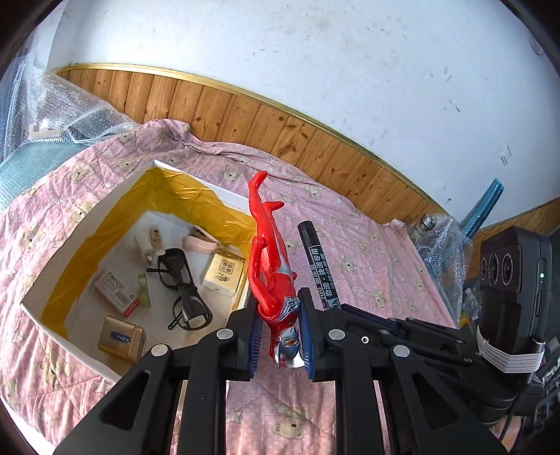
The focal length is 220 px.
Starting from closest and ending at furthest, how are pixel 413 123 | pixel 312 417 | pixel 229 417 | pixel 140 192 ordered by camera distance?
pixel 229 417 < pixel 312 417 < pixel 140 192 < pixel 413 123

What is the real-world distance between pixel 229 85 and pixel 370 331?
66.3cm

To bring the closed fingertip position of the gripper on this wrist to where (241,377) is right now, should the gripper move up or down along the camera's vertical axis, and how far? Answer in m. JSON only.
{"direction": "down", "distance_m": 0.018}

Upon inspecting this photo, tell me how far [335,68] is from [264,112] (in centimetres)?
26.0

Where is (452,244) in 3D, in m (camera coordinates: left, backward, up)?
(-0.833, -0.796, -0.037)

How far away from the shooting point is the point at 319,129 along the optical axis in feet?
1.98

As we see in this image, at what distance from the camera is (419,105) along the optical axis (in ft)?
1.68

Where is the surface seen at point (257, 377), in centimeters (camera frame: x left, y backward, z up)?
(3.3, -26.5, -20.4)

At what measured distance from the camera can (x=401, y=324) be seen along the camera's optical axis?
0.458ft

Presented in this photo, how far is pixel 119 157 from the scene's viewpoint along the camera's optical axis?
0.40m

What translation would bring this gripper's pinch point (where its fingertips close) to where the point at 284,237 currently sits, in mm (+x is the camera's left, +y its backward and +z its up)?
(-11, -386, 35)

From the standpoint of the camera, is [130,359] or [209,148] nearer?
[130,359]

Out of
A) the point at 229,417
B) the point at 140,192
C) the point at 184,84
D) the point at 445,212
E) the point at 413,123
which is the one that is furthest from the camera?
the point at 445,212

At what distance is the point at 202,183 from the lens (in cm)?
32.6

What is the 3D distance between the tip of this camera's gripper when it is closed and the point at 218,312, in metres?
0.22

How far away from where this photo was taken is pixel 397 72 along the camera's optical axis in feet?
1.47

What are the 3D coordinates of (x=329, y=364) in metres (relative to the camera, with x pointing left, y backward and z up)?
(-0.018, -0.066, -0.046)

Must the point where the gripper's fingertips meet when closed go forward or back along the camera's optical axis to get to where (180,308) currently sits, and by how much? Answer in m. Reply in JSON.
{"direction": "forward", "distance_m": 0.156}

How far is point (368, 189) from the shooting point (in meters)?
0.75

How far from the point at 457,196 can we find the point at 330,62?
0.82m

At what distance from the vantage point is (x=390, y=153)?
2.143 ft

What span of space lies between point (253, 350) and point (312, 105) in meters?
0.66

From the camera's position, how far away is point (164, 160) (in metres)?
0.49

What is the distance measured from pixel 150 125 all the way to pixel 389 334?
2.360 ft

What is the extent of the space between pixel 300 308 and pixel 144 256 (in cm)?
29.8

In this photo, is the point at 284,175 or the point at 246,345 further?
the point at 284,175

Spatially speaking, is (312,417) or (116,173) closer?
(312,417)
